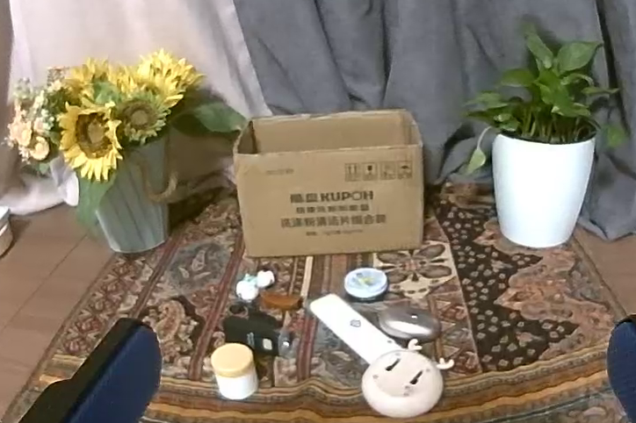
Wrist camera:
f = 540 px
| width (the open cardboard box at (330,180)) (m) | 0.228 |
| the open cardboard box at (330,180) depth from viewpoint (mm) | 642 |
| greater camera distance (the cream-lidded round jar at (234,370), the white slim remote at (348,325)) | white slim remote |
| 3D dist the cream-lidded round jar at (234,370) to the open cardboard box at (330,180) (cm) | 26.7 |
